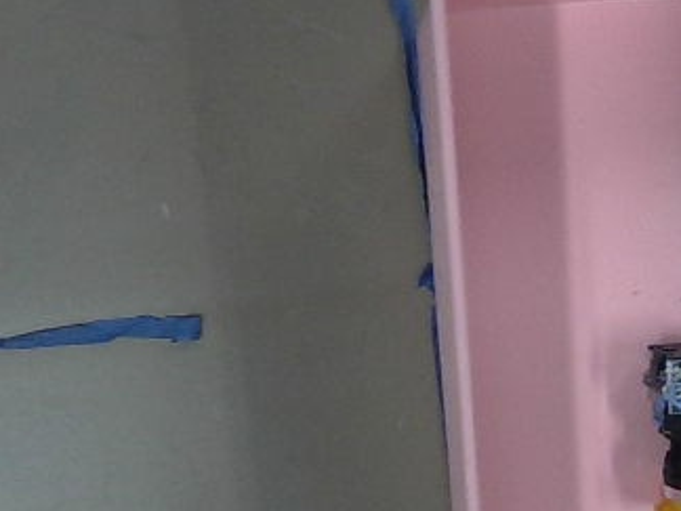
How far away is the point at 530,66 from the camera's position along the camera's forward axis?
16.13 inches

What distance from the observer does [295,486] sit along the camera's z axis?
16.86 inches

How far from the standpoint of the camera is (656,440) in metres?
0.433

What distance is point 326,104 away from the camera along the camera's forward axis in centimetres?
41.0

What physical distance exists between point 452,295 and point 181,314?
13.9 cm

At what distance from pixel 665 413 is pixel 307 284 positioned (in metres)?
0.162

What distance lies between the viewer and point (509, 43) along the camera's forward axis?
40.8 cm

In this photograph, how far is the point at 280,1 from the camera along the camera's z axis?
0.404 m

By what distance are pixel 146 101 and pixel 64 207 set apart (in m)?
0.055

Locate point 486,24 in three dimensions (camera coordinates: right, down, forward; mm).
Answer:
(61, -96, 406)

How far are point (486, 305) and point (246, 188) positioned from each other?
0.374 ft

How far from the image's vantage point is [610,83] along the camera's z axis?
0.413m

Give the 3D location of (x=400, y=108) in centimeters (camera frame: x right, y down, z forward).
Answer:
(2.5, -6.2, 41.1)

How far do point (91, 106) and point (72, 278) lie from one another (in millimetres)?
71

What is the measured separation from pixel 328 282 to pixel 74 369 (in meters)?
0.113

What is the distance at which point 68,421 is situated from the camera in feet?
1.377

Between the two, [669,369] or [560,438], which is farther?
[560,438]

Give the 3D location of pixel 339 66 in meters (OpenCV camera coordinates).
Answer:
(0.000, -0.078, 0.408)

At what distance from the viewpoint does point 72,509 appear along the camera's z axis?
1.391ft

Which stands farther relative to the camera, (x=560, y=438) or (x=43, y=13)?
(x=560, y=438)
